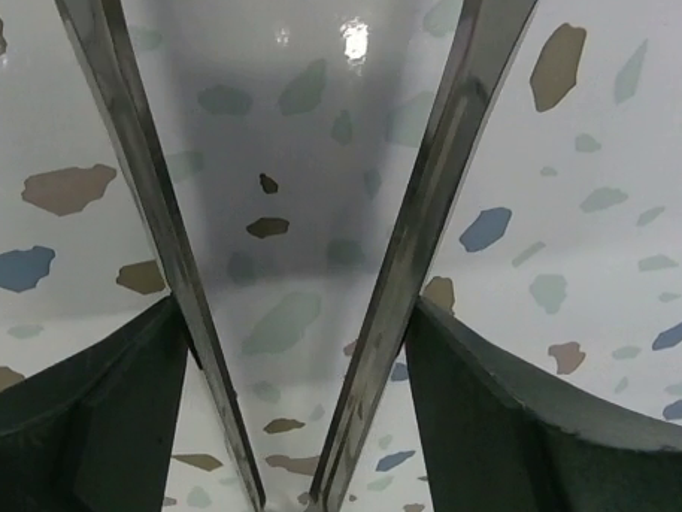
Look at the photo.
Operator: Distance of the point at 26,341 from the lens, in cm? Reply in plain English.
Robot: The distance between the lens and the point at 26,341 is 14.9 centimeters.
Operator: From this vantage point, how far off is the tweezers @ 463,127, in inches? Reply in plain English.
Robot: In camera coordinates, the tweezers @ 463,127 has a depth of 5.5 inches.
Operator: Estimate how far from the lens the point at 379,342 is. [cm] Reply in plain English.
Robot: The point at 379,342 lies at roughly 17.1 centimeters from the camera.
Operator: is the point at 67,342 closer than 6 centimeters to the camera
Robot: No.
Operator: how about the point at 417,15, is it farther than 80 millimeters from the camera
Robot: Yes.
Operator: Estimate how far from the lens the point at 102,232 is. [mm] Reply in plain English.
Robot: The point at 102,232 appears at a camera distance of 136 millimeters.
